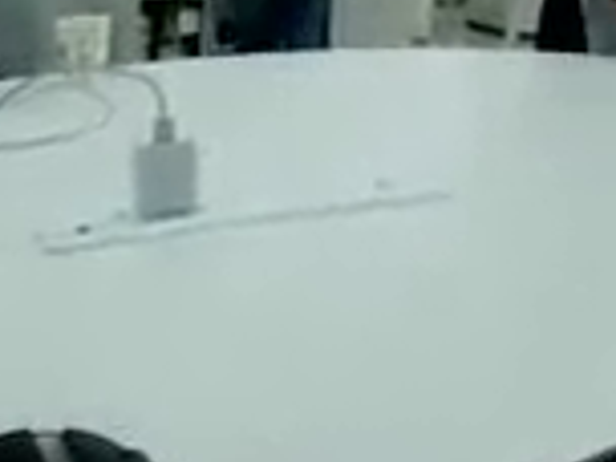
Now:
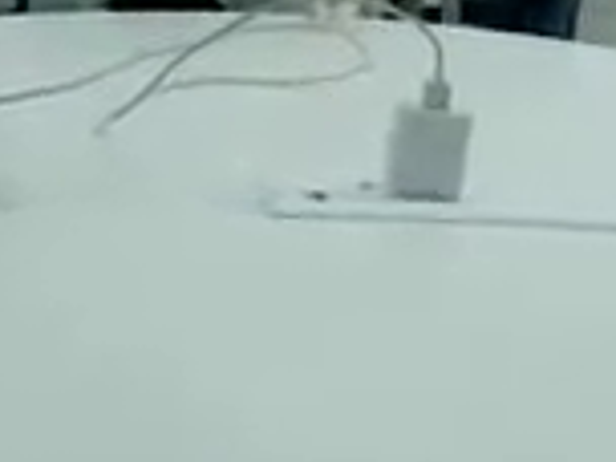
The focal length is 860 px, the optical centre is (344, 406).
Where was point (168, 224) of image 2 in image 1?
out of view
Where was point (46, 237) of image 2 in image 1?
out of view
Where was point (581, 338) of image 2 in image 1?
[300, 298]
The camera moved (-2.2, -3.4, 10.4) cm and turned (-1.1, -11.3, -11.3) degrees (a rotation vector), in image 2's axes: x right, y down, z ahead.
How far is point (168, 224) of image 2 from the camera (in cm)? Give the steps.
Same point in image 1: out of view, so can't triangulate
Estimated depth ≈ 42.1 cm
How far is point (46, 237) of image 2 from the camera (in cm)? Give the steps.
Same point in image 1: out of view, so can't triangulate
Estimated depth ≈ 40.0 cm
